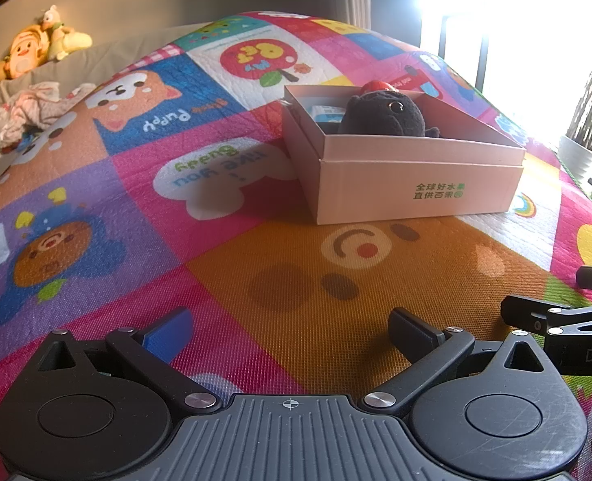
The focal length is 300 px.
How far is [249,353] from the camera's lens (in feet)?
0.47

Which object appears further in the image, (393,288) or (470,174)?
(470,174)

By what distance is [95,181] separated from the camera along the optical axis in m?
0.27

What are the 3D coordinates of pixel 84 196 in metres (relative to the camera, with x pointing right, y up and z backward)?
(-0.212, 0.044, -0.251)

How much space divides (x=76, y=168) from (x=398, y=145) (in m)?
0.32

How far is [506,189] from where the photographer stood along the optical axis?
0.764 feet

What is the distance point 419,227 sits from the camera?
8.99 inches

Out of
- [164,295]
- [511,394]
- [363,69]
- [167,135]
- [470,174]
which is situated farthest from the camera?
[363,69]

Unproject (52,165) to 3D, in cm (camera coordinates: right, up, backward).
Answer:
(-27.5, 8.4, -25.6)

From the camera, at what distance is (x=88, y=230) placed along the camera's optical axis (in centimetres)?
21.8

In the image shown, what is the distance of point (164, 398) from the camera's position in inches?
2.49

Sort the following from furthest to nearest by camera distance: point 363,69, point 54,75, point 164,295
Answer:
1. point 54,75
2. point 363,69
3. point 164,295

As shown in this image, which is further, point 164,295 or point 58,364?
point 164,295

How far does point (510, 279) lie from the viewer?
182 millimetres

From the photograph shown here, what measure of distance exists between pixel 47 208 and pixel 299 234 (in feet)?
0.83

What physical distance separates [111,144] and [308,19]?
0.52m

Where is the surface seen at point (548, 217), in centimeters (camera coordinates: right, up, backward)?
(27.4, 2.4, -24.5)

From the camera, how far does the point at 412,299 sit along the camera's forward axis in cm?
17.1

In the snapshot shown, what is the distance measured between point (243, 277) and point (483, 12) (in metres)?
3.29

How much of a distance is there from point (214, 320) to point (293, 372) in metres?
0.05

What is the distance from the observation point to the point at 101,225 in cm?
22.4

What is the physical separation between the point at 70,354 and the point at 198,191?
21.5cm

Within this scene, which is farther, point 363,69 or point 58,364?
point 363,69
